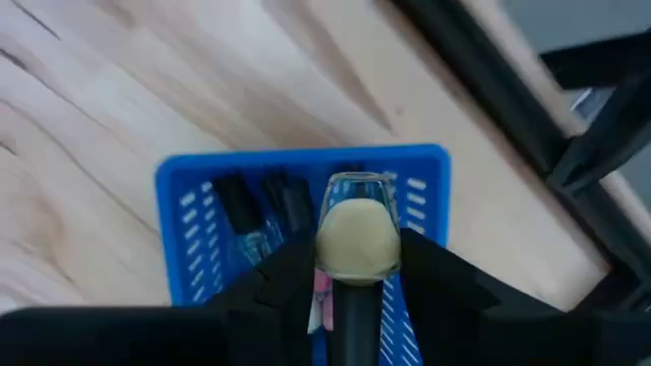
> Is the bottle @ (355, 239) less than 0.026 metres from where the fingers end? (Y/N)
Y
